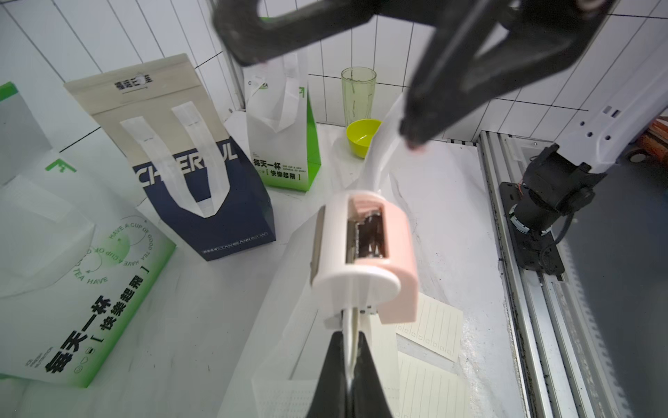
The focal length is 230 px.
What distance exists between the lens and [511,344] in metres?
0.32

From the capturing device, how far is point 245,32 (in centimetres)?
7.3

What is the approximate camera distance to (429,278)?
14.99 inches

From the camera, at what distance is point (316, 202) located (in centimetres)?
48.1

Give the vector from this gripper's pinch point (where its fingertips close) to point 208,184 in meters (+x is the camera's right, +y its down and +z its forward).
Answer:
(-0.185, -0.083, 0.221)

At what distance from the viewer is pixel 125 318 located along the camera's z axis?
0.33 meters

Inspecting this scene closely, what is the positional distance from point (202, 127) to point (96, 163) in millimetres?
293

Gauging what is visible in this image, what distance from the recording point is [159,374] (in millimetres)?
299

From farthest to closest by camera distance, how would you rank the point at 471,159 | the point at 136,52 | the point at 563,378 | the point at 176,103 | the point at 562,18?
the point at 471,159, the point at 136,52, the point at 563,378, the point at 176,103, the point at 562,18

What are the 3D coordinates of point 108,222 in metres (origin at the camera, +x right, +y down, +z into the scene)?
(-0.318, 0.016, 0.313)

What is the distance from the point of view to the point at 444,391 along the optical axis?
0.29 meters

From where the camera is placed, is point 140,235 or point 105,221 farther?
point 140,235

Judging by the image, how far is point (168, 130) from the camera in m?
0.28

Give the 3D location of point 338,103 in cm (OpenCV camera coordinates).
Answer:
(-2.0, -29.2, 69.0)

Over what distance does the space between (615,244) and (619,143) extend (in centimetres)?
24.2

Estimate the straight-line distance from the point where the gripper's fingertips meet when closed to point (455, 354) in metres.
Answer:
0.29

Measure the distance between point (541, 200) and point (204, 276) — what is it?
0.57 metres

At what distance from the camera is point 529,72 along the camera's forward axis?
0.07 m

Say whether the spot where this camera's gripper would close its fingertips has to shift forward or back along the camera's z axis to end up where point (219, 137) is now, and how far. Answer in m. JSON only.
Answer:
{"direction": "forward", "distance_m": 0.203}

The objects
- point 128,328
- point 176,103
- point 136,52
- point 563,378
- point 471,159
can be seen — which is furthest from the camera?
point 471,159

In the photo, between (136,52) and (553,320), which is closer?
(553,320)

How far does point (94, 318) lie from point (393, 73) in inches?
27.76

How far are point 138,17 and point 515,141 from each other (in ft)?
2.84

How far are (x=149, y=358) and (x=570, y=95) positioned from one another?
0.93 m

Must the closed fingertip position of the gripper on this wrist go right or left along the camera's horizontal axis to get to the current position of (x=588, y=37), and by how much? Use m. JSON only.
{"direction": "right", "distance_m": 0.073}

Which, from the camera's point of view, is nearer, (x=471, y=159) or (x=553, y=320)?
(x=553, y=320)

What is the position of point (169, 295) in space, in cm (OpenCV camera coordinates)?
(-27.2, 12.4, 36.1)
